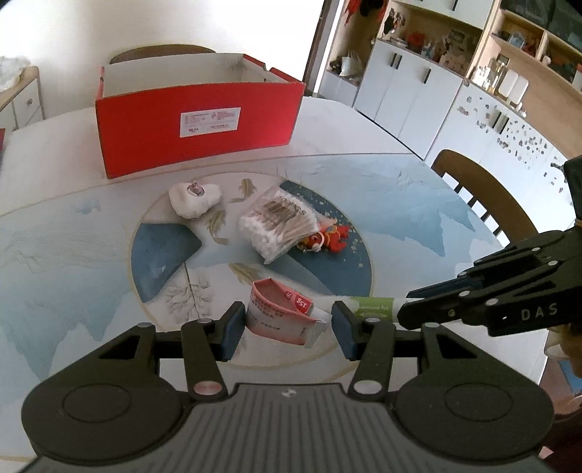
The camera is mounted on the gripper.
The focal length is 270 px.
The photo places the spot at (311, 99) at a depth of 61 cm.
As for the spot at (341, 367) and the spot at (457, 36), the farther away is the spot at (457, 36).
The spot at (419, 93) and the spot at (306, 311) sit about 233 cm from each other.
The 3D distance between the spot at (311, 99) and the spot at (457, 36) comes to 222 cm.
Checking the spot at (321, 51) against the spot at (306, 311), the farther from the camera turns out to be the spot at (321, 51).
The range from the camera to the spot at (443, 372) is 6 cm.
